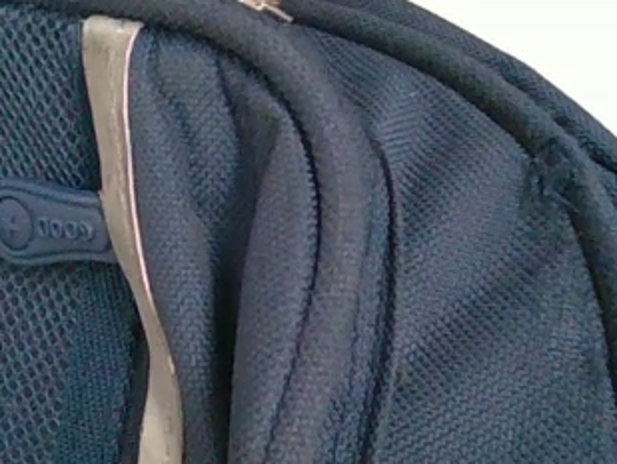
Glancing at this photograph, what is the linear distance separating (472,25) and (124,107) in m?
0.151

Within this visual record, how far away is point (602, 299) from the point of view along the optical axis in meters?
0.116

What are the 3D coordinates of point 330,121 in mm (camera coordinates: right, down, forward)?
(3, -13, 96)

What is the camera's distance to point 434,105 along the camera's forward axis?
0.122 metres

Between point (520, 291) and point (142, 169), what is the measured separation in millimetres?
56

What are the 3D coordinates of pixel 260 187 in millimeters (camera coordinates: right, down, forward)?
(-6, -6, 99)

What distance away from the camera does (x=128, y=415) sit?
109 millimetres

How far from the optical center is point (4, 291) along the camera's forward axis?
113mm

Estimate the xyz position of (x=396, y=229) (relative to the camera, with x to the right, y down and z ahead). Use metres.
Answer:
(0.012, 0.000, 0.111)

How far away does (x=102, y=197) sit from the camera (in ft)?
0.350

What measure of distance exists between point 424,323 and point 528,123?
0.036 meters

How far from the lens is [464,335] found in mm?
112

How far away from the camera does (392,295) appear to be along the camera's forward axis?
0.109 metres

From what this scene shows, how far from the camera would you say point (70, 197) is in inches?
4.32

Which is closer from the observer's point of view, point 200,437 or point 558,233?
point 200,437

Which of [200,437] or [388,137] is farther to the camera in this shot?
[388,137]

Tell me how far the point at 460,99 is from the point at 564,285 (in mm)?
32

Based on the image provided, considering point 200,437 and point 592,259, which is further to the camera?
point 592,259

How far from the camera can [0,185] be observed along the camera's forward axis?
0.113 meters

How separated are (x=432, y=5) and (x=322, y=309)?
165mm

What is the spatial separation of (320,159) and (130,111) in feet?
0.087
